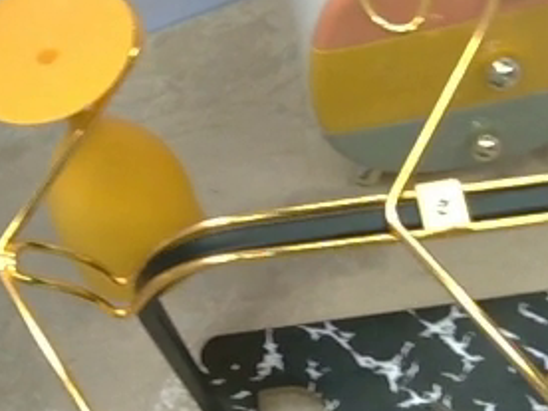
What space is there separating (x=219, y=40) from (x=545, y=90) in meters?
0.303

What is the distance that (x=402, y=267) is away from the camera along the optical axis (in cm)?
58.0

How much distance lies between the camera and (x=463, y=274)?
572 millimetres

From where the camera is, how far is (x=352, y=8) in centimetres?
43.7

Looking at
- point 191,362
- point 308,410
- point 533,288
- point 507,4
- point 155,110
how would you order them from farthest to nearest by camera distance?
point 155,110 > point 533,288 > point 308,410 > point 507,4 > point 191,362

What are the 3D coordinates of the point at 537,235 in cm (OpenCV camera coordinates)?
(19.2, 2.3, 58.0)

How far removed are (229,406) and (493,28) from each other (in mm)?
291

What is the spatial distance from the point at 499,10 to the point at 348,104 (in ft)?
0.338

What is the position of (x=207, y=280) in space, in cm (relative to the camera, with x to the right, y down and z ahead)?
(-5.2, 5.9, 59.4)

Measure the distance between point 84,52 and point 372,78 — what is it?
8.60 inches

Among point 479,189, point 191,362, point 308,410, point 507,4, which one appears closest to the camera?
point 479,189

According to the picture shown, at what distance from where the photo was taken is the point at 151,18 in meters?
0.730

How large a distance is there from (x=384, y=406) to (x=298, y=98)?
0.279 meters

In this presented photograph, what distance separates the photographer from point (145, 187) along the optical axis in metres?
0.386

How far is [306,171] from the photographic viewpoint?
2.074 ft

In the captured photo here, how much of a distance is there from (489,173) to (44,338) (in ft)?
1.396

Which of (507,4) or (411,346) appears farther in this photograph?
(411,346)

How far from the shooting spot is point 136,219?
386 millimetres

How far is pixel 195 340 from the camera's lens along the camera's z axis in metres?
0.570

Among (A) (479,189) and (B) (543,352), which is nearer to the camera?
(A) (479,189)

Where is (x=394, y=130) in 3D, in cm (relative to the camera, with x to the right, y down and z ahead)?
(8.0, -4.9, 53.4)

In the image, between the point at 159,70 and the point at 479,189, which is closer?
the point at 479,189

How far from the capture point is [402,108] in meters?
0.514
